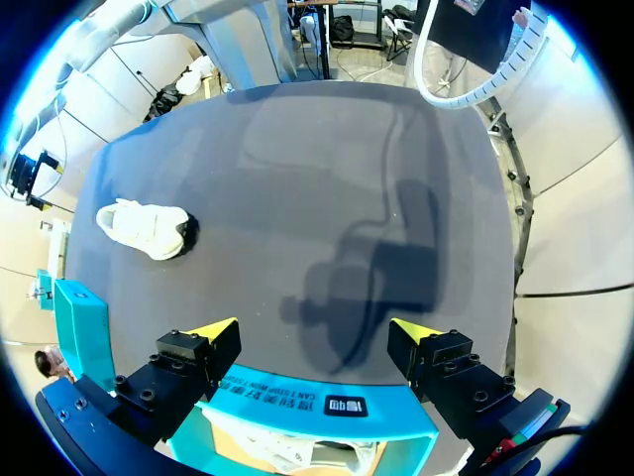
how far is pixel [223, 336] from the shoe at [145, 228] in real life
I get 36.3 centimetres.
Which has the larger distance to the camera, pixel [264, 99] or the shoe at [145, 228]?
It's pixel [264, 99].
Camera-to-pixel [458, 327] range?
Pixel [458, 327] sits about 27.6 centimetres away.
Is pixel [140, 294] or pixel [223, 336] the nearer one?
Going with pixel [223, 336].
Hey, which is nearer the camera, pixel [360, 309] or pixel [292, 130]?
Pixel [360, 309], by the look of it.
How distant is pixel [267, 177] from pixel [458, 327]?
About 43.6 centimetres, straight-line.
